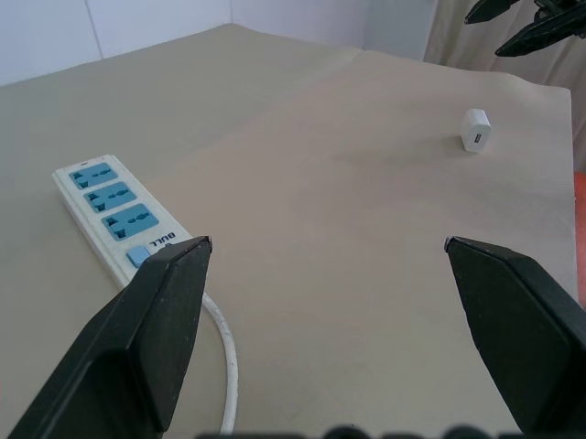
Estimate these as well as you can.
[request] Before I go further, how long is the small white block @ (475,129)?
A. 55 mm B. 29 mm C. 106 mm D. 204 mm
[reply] A.
